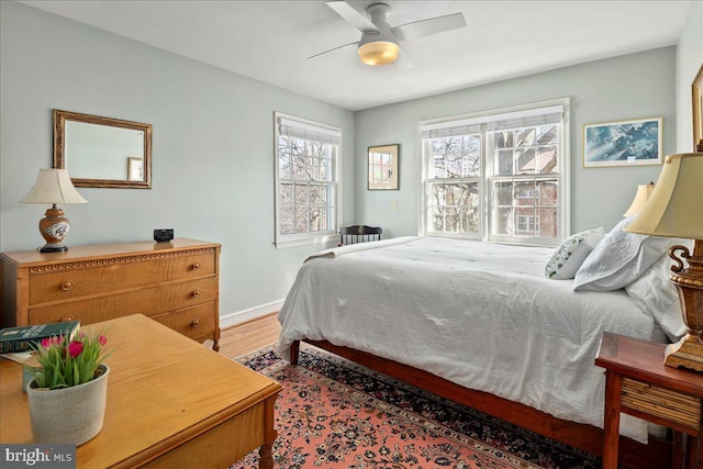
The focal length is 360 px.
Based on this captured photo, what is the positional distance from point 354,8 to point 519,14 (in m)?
1.17

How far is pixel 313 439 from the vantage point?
185 cm

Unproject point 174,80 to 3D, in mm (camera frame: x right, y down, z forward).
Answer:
(-1550, -1344, 3172)

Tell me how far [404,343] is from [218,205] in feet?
7.72

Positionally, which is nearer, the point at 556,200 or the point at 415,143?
the point at 556,200

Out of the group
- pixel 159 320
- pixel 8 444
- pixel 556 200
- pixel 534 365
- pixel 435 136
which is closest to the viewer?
pixel 8 444

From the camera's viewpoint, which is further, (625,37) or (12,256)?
(625,37)

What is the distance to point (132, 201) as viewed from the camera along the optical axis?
294 centimetres

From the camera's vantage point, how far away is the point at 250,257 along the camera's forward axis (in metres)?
3.88

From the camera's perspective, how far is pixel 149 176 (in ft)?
9.91

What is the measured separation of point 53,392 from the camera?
2.32 feet

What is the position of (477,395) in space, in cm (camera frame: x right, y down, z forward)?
(65, 84, 189)

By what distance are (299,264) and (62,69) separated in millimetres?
2809

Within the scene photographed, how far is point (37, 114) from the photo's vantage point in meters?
2.47

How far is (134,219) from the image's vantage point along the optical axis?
9.71 feet

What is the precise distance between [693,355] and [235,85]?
385 centimetres

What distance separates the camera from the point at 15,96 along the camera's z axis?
237cm

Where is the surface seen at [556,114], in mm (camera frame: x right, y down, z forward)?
(2040, -1192, 3613)

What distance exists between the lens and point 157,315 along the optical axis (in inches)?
102

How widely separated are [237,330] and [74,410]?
2937 millimetres

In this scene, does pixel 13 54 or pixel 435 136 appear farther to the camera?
pixel 435 136

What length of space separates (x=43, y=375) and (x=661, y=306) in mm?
1963

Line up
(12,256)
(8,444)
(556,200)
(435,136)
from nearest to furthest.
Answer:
(8,444) < (12,256) < (556,200) < (435,136)
